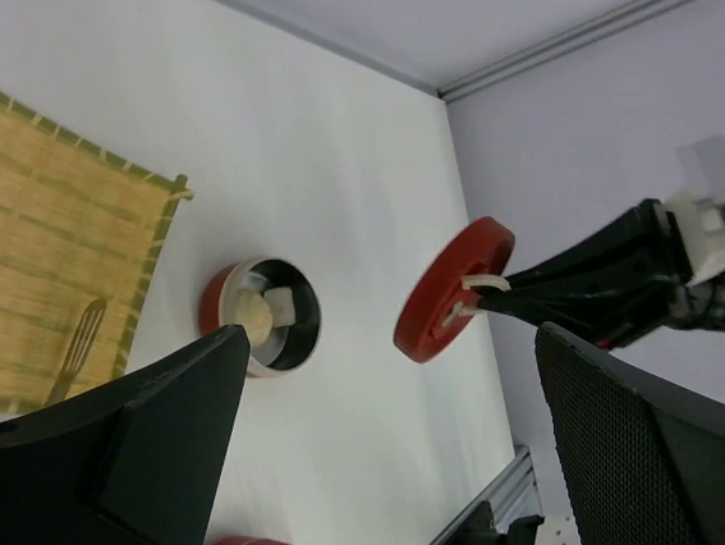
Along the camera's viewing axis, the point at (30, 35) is 0.398 metres out.
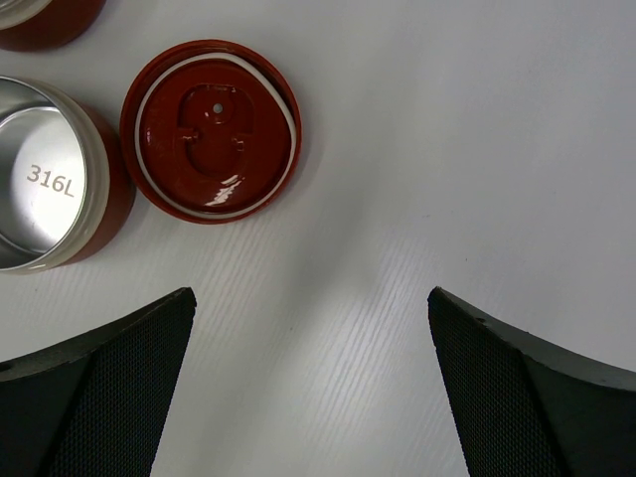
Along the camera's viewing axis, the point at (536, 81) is 0.263 metres out.
